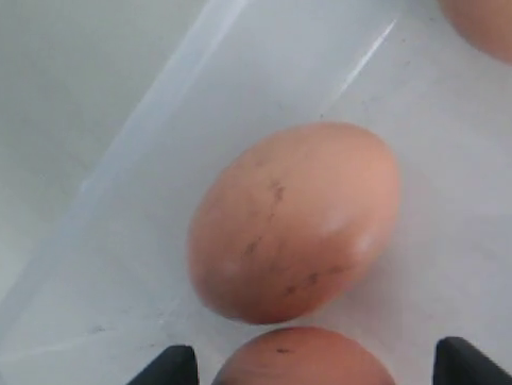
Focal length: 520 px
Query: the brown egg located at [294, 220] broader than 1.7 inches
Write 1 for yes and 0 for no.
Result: 1
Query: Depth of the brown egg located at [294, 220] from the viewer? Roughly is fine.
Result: 0.11 meters.
